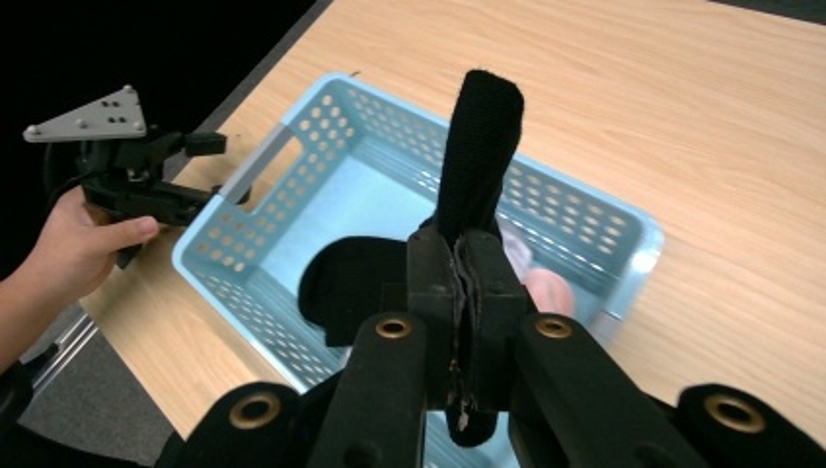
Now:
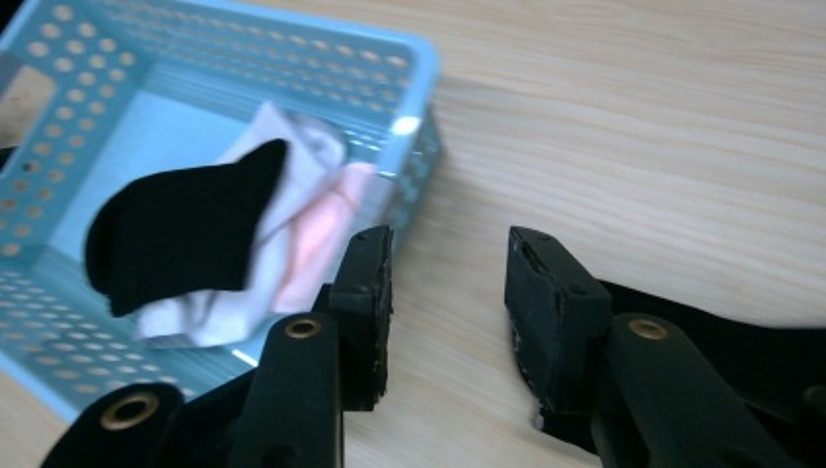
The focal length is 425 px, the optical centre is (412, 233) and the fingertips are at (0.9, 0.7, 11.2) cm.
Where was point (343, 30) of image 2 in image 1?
[583, 189]
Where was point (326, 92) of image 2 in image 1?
[526, 206]
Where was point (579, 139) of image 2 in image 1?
[733, 293]
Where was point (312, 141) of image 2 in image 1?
[507, 242]
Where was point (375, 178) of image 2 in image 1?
[601, 313]
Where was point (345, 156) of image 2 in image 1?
[532, 260]
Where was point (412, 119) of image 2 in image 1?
[637, 276]
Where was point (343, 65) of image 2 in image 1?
[562, 203]
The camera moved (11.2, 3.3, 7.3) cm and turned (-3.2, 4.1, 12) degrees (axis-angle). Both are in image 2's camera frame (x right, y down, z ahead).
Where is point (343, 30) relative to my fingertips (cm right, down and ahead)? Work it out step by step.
Match in image 1: (583, 189)
Lens distortion: small
Without the rotation = (583, 189) rotated by (3.2, -4.1, -12) degrees = (535, 135)
Disparity in x = 535 - 343 = 192 px
Pixels from centre = 535 - 412 = 123 px
Depth = (focal length · move right - pixels from centre · move ahead) / disparity = (425 · 11.2 - 123 · 7.3) / 192 = (4760 - 897.9) / 192 = 3862.1 / 192 = 20.1 cm
Right of the camera = (x - centre x) · depth / focal length = (343 - 412) · 20.1 / 425 = -3.3 cm
Down from the camera = (y - centre y) · depth / focal length = (30 - 233) · 20.1 / 425 = -9.6 cm
From the fingertips = (right, down, depth) - fingertips = (-3.3, -9.6, 20.1) - (0.9, 0.7, 11.2) = (-4.2, -10.3, 8.9) cm
Is that point where the fingertips would close? no
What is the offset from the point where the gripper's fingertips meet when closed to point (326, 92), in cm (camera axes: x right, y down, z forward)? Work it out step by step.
Match in image 1: (526, 206)
Lens distortion: small
Without the rotation = (526, 206) rotated by (3.2, -4.1, -12) degrees = (484, 163)
Disparity in x = 484 - 326 = 158 px
Pixels from centre = 484 - 412 = 72 px
Depth = (focal length · move right - pixels from centre · move ahead) / disparity = (425 · 11.2 - 72 · 7.3) / 158 = (4760 - 525.6) / 158 = 4234.4 / 158 = 26.8 cm
Right of the camera = (x - centre x) · depth / focal length = (326 - 412) · 26.8 / 425 = -5.4 cm
Down from the camera = (y - centre y) · depth / focal length = (92 - 233) · 26.8 / 425 = -8.9 cm
From the fingertips = (right, down, depth) - fingertips = (-5.4, -8.9, 26.8) - (0.9, 0.7, 11.2) = (-6.3, -9.6, 15.6) cm
Is that point where the fingertips would close? no
